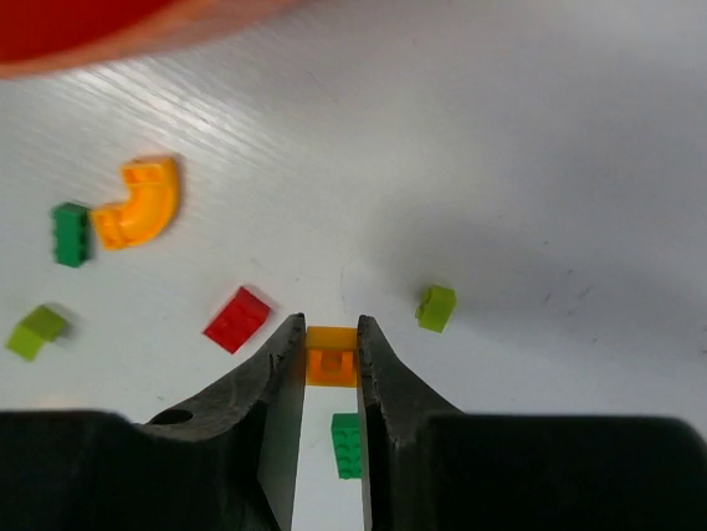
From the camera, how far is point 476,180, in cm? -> Somewhere near 16.9 centimeters.
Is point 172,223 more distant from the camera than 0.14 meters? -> Yep.
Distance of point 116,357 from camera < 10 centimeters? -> Nope.
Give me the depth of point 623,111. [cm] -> It's roughly 15.5 centimeters from the lens.
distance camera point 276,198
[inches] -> 7.0 inches, roughly.
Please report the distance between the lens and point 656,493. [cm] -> Depth: 3.1 centimeters.
